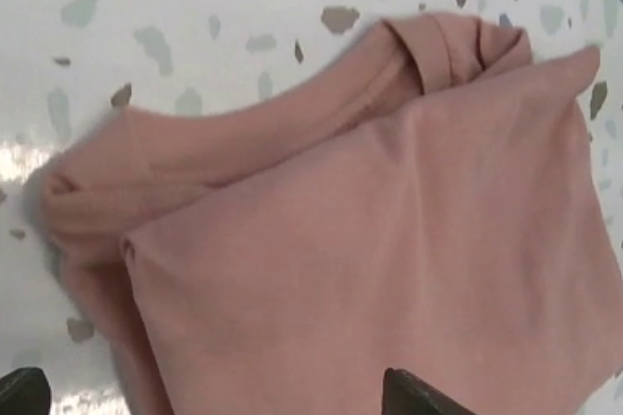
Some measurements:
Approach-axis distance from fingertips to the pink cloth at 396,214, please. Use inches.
4.0in
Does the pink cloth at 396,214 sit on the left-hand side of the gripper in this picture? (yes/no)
no
